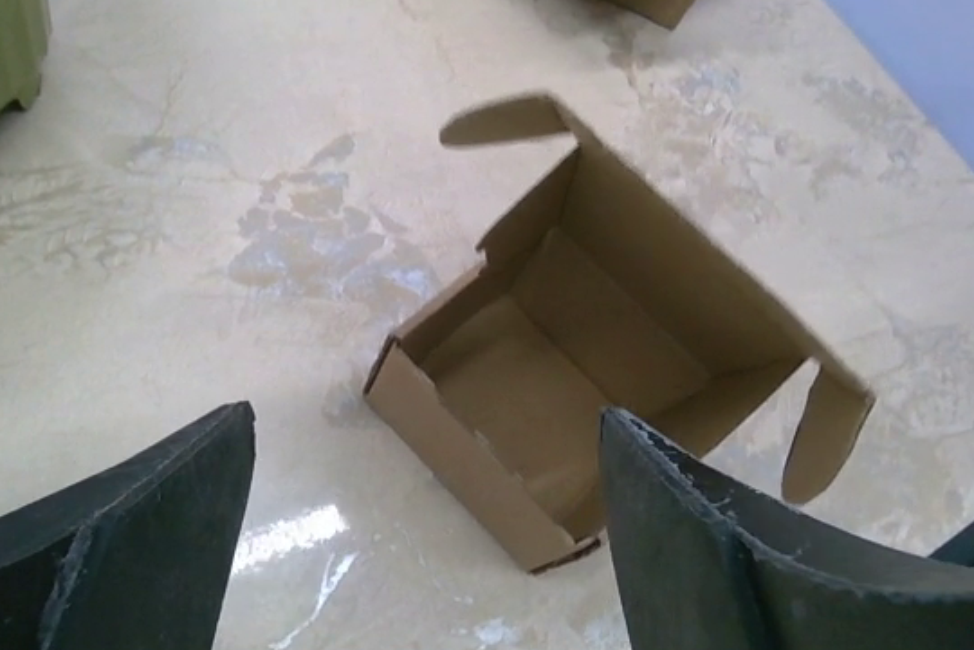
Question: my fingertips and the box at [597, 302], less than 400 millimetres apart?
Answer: yes

